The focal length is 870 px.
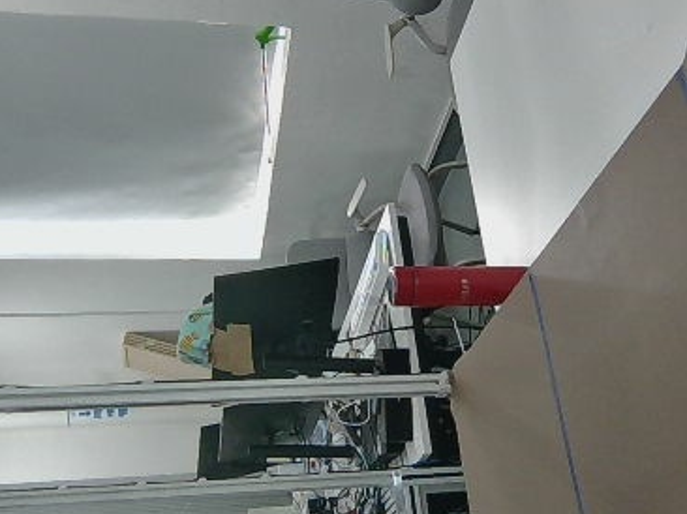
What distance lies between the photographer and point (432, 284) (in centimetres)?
135.9

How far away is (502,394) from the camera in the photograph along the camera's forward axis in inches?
48.49

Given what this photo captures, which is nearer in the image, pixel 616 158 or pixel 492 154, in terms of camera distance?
pixel 616 158

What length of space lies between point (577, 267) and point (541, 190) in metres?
0.373

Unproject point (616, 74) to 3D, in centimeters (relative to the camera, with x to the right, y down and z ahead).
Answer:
(35.4, -23.8, 110.9)

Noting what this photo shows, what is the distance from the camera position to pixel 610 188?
91.1cm

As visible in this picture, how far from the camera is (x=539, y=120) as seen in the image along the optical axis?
53.24 inches

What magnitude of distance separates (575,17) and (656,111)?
0.448 metres

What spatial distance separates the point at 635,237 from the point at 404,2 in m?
2.015

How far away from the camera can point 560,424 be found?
1042 millimetres

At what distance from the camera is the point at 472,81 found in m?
1.663

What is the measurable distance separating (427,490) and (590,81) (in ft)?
3.723

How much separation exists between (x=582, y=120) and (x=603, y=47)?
109 mm

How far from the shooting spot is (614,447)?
0.910 meters

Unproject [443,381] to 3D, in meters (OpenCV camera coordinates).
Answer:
(0.167, 0.208, 1.435)

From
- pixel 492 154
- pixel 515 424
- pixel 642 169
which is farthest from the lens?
pixel 492 154

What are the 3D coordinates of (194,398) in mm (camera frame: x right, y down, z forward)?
(-232, 221, 1367)

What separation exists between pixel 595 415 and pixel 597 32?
20.84 inches

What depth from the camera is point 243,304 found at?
7.210ft

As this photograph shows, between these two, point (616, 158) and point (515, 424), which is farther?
point (515, 424)

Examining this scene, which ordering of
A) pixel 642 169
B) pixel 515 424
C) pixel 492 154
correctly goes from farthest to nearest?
pixel 492 154 > pixel 515 424 > pixel 642 169

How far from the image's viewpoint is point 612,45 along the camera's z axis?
3.675ft
